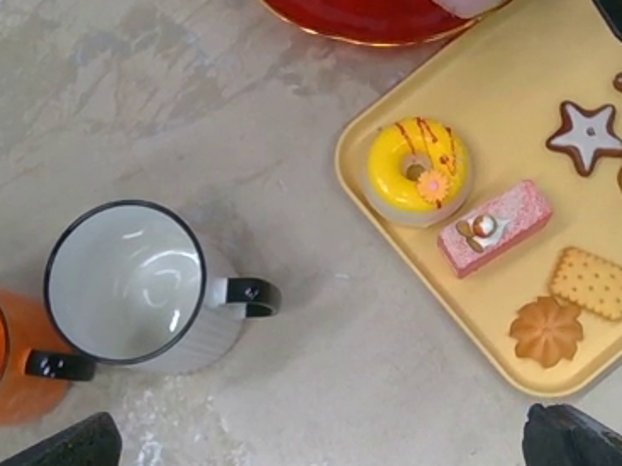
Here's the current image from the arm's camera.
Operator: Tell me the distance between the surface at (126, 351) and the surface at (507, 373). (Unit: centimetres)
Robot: Best guess: 22.5 centimetres.
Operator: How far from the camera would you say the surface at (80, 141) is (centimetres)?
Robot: Somewhere near 52.5 centimetres.
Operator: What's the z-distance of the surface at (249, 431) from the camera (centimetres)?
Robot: Maybe 45.5 centimetres.
